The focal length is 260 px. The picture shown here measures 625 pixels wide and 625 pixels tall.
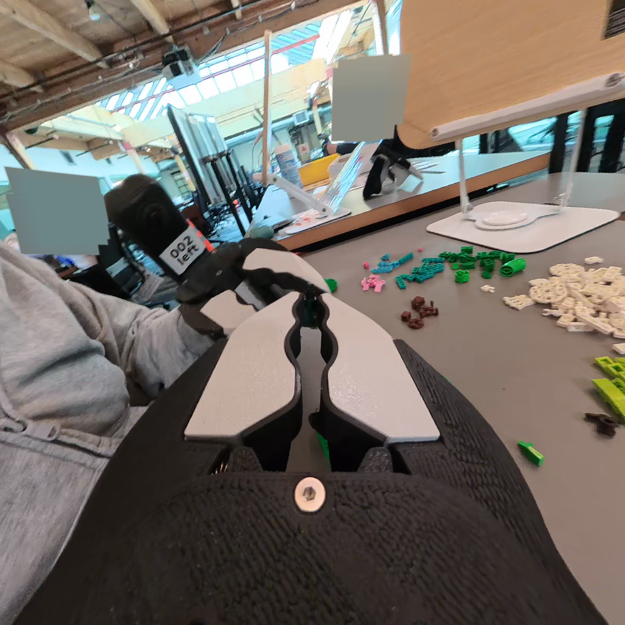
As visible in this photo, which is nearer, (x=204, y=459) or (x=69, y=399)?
(x=204, y=459)

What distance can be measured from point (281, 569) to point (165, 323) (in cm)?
32.8

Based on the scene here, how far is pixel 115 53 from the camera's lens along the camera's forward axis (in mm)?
4042

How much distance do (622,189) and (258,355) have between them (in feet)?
2.16

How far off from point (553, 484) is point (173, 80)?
20.734 ft

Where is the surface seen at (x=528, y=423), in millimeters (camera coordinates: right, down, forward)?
(148, 77, 180)

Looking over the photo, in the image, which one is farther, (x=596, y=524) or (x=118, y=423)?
(x=118, y=423)

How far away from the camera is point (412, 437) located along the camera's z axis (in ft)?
0.21

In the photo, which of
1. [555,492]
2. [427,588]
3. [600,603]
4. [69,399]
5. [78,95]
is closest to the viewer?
[427,588]

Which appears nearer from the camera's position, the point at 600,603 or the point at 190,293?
the point at 600,603

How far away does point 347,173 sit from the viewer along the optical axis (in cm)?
66.4

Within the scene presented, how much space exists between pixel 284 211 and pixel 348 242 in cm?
45.4

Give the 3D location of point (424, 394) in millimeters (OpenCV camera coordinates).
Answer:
(32, 23, 75)

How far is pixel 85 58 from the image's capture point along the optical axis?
4160 mm

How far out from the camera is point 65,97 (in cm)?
442.6

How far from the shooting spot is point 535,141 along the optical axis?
11.553ft

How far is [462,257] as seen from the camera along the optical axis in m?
0.38

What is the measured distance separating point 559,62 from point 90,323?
2.082 feet

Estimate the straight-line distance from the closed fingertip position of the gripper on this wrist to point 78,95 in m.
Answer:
6.89

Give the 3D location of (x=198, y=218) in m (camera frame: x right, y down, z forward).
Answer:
(-1.681, -1.383, 3.875)

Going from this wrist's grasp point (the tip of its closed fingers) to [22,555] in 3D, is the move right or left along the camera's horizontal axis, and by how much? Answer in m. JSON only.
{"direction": "left", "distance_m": 0.158}

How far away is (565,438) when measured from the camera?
0.17m

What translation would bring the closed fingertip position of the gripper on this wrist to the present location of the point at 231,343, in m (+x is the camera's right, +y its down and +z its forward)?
(-0.028, 0.019, -0.051)

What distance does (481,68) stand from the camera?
1.206ft

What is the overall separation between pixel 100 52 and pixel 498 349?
22.659ft

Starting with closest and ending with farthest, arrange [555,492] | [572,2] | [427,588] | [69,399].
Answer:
[427,588] < [555,492] < [69,399] < [572,2]

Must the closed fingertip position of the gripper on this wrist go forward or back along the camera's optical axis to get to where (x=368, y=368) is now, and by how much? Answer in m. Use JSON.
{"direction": "back", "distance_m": 0.061}
